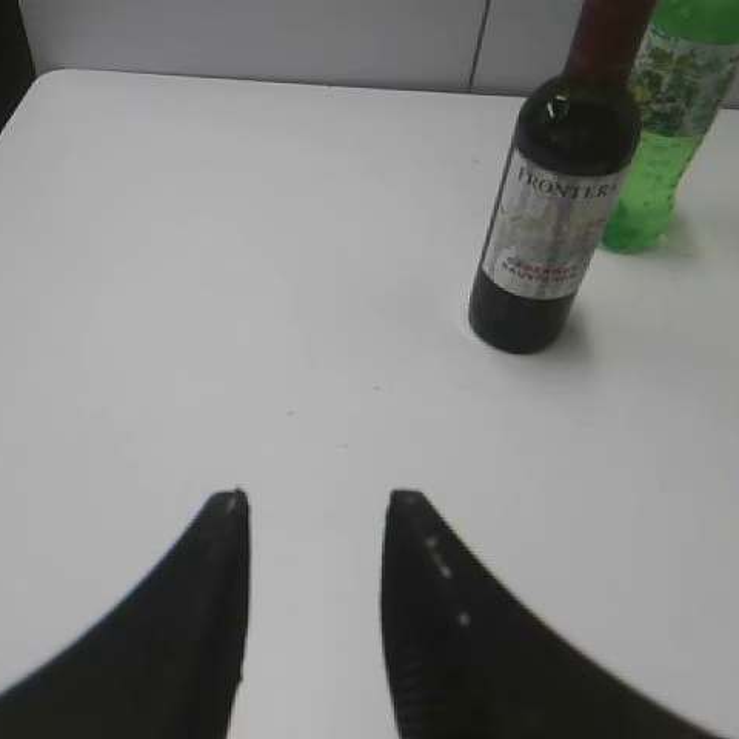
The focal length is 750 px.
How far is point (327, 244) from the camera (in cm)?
53.3
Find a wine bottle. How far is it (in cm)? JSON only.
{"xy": [578, 130], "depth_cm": 35.0}
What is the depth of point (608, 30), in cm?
32.7
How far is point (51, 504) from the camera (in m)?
0.38
